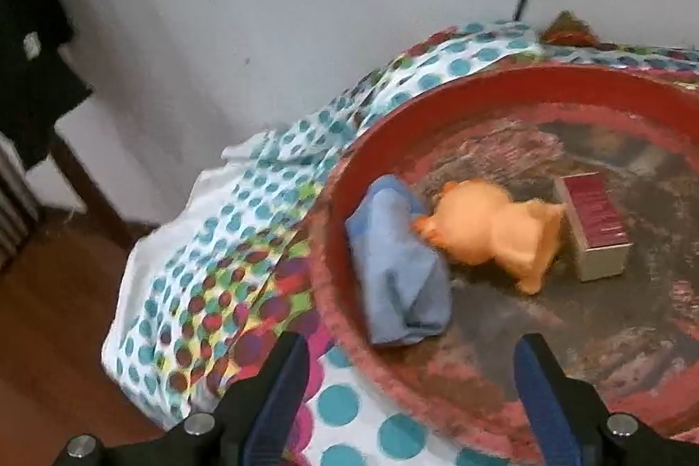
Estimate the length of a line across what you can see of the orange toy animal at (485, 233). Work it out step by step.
Real size ~ 4.7 cm
Edges: (472, 265), (505, 190)
Size in the image = sqrt((505 - 472)**2 + (265 - 190)**2) = 82 px
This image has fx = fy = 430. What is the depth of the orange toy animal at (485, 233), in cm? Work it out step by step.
Distance = focal length * real size / size in the image = 430 * 4.7 / 82 = 24.6 cm
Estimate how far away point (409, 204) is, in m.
0.269
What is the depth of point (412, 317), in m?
0.217
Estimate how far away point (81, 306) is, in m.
1.229
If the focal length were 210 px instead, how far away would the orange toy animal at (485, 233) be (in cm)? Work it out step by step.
Distance = focal length * real size / size in the image = 210 * 4.7 / 82 = 12.0 cm
